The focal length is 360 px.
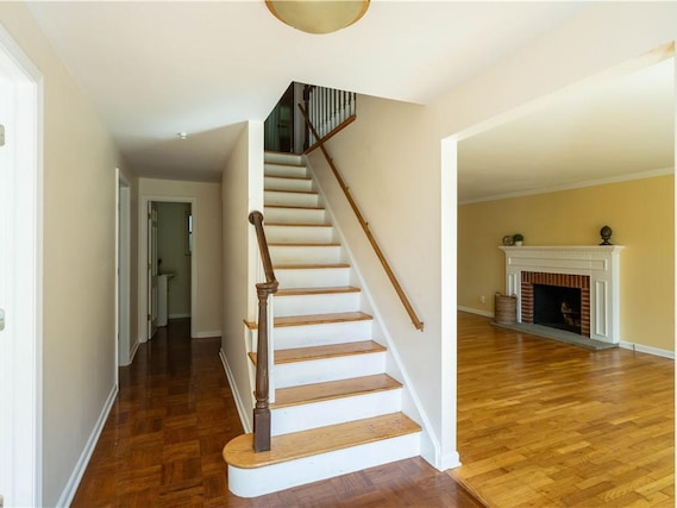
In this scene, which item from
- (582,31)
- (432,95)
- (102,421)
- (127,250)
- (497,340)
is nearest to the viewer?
(582,31)

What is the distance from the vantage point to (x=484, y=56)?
5.45ft

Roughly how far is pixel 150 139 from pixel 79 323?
69.2 inches

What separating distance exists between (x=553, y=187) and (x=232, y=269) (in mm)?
4746

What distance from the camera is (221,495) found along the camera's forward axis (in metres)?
1.86

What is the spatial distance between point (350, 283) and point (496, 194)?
4180 mm

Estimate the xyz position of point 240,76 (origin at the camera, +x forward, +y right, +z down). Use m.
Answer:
(1.91, -0.52, -0.93)

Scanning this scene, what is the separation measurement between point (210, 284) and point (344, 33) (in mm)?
4359

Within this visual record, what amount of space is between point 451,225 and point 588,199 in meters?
4.06

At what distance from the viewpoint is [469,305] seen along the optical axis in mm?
7129

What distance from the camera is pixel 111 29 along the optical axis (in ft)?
4.81

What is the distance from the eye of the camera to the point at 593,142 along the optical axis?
10.5ft

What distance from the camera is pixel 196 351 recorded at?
14.7ft

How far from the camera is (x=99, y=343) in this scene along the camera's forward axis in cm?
254

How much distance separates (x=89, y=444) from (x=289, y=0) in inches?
103

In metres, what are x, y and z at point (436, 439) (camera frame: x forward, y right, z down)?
(2.14, 0.57, 1.09)

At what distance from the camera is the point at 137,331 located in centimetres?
463

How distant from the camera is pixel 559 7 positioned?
52.3 inches

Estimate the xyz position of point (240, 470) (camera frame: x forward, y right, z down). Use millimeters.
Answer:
(1851, -499, 1107)

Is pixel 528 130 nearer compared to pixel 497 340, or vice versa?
pixel 528 130

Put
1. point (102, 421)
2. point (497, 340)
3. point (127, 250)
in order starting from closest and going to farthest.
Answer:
point (102, 421)
point (127, 250)
point (497, 340)

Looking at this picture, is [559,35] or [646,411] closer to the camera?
[559,35]

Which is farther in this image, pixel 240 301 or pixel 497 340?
pixel 497 340
